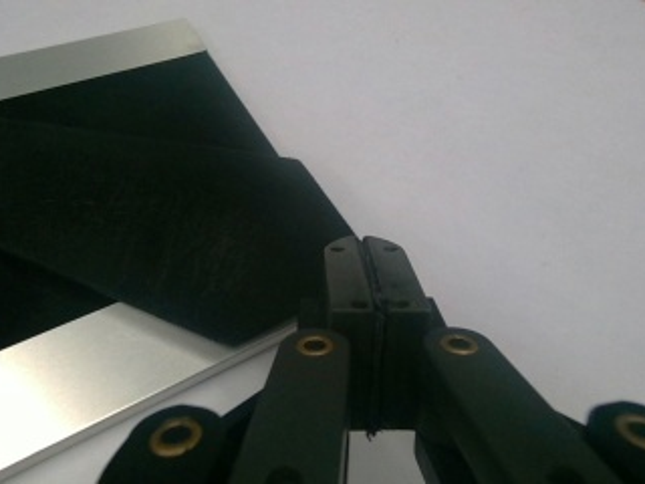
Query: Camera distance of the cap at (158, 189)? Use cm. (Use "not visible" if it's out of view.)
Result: not visible
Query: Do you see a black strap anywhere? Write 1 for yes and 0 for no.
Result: 1
